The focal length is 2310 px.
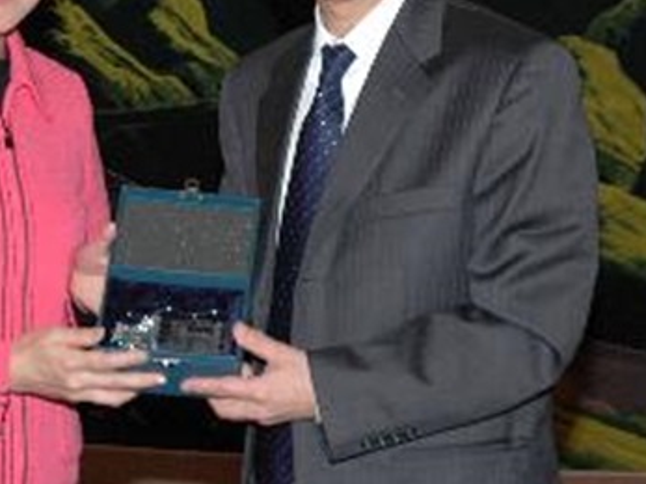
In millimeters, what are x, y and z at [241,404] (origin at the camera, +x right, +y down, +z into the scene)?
(-89, 177, 2521)

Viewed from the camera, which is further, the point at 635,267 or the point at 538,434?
the point at 635,267

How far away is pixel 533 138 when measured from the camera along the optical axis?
2512 millimetres

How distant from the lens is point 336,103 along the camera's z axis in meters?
2.63

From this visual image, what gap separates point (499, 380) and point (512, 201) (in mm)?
193

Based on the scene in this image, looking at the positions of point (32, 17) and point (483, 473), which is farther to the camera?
point (32, 17)

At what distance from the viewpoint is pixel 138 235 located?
259 centimetres

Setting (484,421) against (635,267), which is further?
(635,267)

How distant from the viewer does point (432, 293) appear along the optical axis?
2540 mm

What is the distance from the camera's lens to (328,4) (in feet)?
8.69

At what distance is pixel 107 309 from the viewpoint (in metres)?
2.56

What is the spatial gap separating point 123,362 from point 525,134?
1.63 ft

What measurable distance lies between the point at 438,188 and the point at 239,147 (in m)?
0.37

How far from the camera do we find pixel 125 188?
2724mm

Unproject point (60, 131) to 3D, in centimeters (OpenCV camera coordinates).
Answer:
(-31, -13, 269)

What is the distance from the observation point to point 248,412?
2.52 metres

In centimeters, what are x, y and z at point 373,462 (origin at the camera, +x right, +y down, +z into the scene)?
(5, 24, 255)

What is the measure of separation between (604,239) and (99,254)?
12.4 feet

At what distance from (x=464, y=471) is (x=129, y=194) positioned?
0.49 meters

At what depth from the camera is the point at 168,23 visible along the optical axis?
20.9 feet

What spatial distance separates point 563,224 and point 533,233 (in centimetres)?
3
